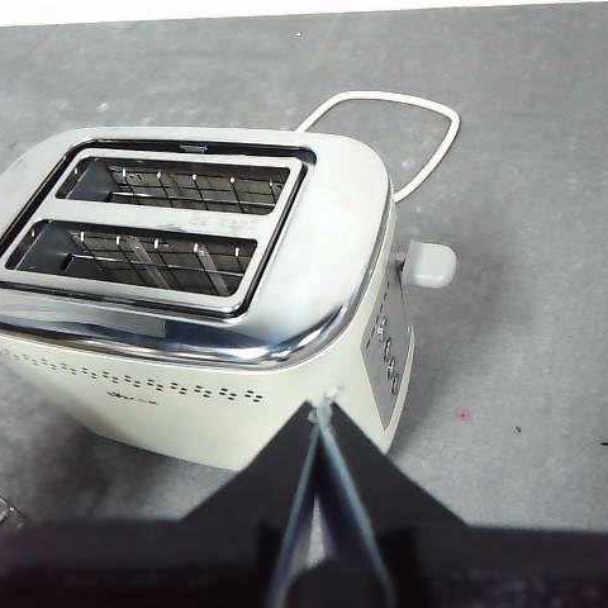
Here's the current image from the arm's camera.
Q1. What left-right shift would put the TCP in line with the toaster, in m?
A1. Left 0.06 m

Q2. how far in front of the tool tip is the toaster, along the approach
(Unit: m)
A2. 0.13 m

